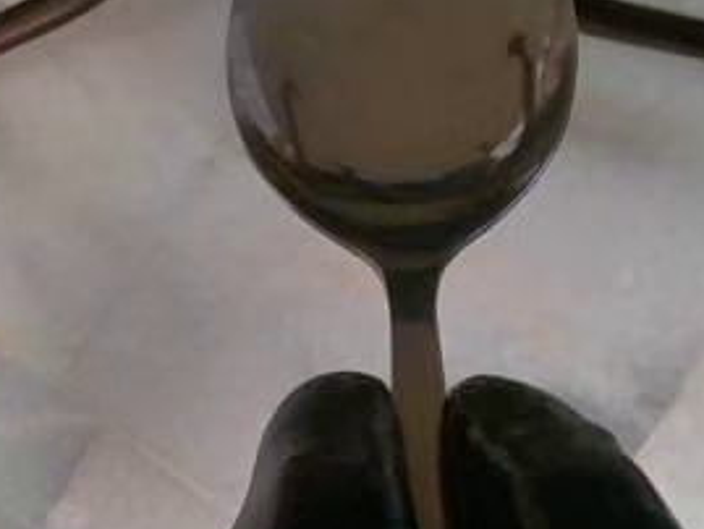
point (317, 74) compared to point (45, 391), nearer: point (317, 74)
3D distance between the metal spoon near (401, 9) and point (168, 103): 58.3cm
the metal spoon near (401, 9) depth estimate: 12.2cm
